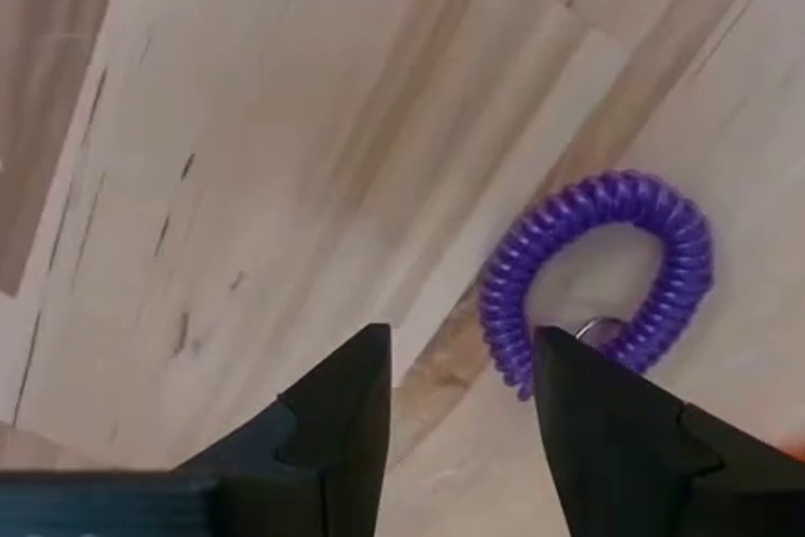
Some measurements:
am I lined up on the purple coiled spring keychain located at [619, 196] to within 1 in No.
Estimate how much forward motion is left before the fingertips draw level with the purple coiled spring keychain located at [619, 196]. 0.020 m ahead.
